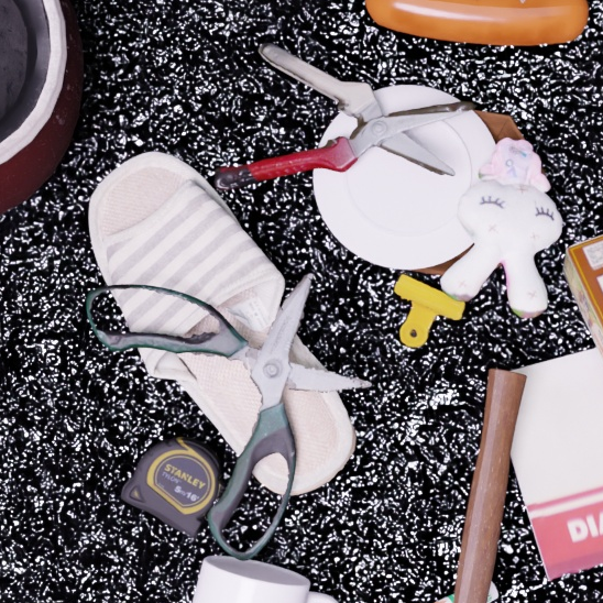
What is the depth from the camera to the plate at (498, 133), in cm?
73.8
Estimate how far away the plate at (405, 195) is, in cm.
71.8
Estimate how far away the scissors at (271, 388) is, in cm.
68.5
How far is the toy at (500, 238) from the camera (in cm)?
70.1
